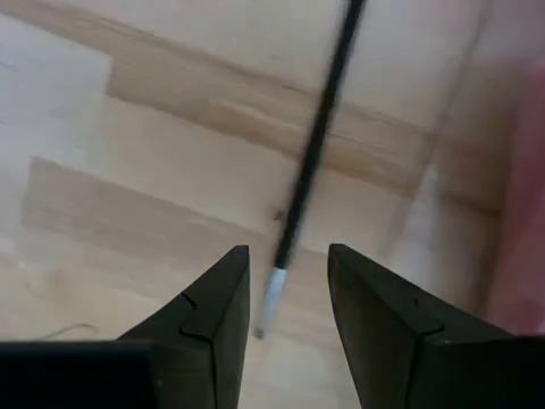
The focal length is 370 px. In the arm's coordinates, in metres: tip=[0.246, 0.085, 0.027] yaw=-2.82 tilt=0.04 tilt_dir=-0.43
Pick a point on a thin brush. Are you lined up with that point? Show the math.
Thin brush: pixel (311, 153)
Spot straight below the gripper: (291, 217)
Offset right in the picture ≈ 0.006 m
Offset up in the picture ≈ 0.025 m
Picture right, in the arm's axes = (cos(yaw), sin(yaw)) = (cos(-2.82), sin(-2.82)) = (-0.949, -0.316)
Picture up, in the arm's axes = (-sin(yaw), cos(yaw)) = (0.316, -0.949)
Move = offset right × picture right + offset up × picture up = 0.006 × (-0.949, -0.316) + 0.025 × (0.316, -0.949) = (0.002, -0.026) m
Goal = tip + move = (0.246, 0.085) + (0.002, -0.026) = (0.248, 0.059) m
Distance to move = √(0.002² + (-0.026)²) = 0.026 m
Lined up (within 0.02 m)? 0.026 ≥ 0.02, so no
